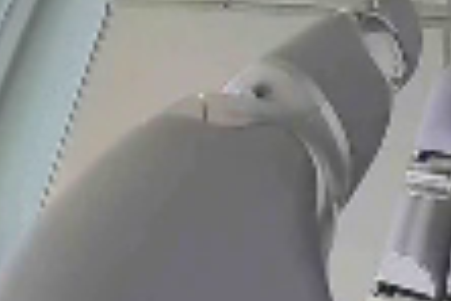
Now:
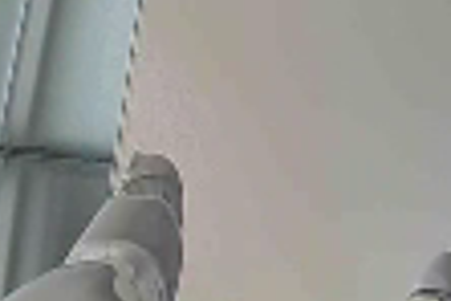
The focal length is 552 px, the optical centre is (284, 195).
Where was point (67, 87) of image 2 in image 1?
out of view
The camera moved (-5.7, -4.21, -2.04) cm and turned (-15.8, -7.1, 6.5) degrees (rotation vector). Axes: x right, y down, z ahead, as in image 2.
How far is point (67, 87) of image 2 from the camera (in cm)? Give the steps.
Match in image 1: out of view, so can't triangulate
Depth by eye ≈ 177.3 cm
